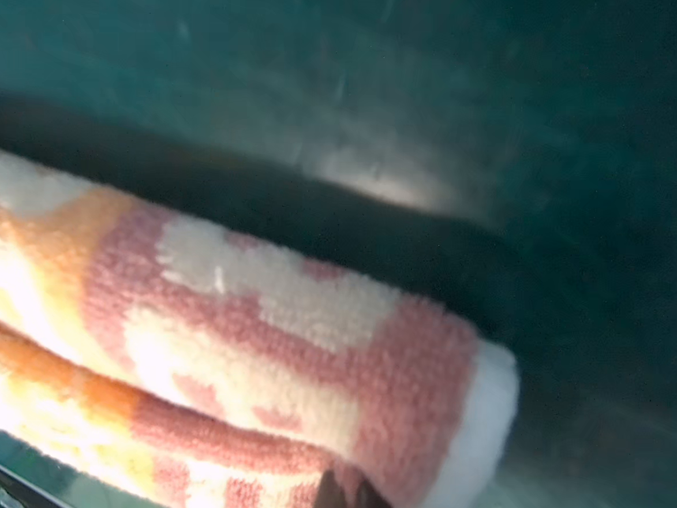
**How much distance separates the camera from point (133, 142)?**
7.5 centimeters.

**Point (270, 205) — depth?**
6.9 centimeters.

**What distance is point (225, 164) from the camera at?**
6.8 centimeters.

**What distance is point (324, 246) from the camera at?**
6.9 centimeters.

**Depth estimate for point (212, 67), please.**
6.0 centimeters.

